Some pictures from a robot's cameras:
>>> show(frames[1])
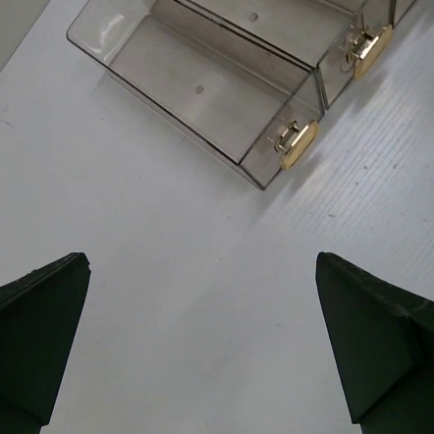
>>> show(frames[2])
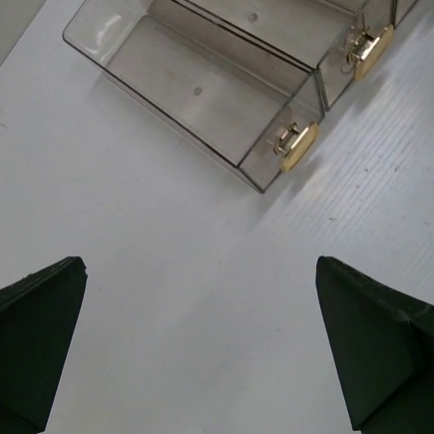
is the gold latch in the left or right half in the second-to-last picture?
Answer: Right.
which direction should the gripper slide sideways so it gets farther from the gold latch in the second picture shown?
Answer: Left.
